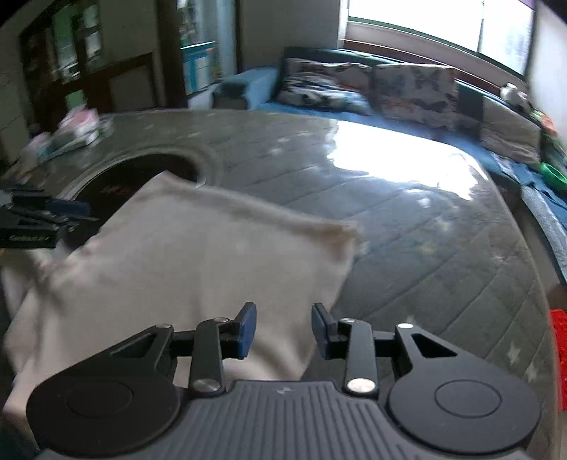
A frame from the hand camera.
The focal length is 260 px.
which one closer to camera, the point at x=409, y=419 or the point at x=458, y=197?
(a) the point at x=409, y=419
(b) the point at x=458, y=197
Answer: (a)
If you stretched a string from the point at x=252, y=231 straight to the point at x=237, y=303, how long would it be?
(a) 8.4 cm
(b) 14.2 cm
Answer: (a)
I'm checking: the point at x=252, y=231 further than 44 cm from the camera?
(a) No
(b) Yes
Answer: (a)
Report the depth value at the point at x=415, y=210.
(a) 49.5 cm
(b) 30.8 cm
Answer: (b)
